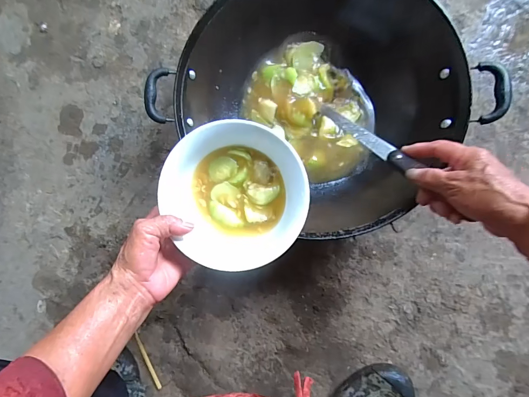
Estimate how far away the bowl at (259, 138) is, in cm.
39.9
